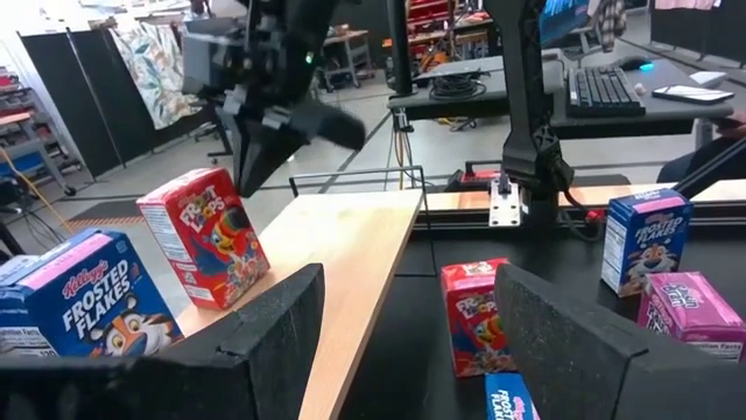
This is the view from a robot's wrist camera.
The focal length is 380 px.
**Question:** How far am I from the blue cereal box at <648, 217>, measured at the fingertips? I need it in mm. Answer in JSON.
**Answer:** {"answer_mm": 430}

**Question:** Where's the pink Raisin Bran box at <688, 314> relative to you, gripper frame, all three ways? I need it in mm. Answer in JSON. Use signs: + is right and down and forward.
**Answer:** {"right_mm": 228, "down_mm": 115, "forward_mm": 146}

**Question:** Range to the red box at <192, 210>? I need it in mm. Answer in JSON.
**Answer:** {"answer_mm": 326}

**Question:** hmm, the red box at <192, 210>... left of my hand or right? Answer in JSON.
**Answer:** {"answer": "left"}

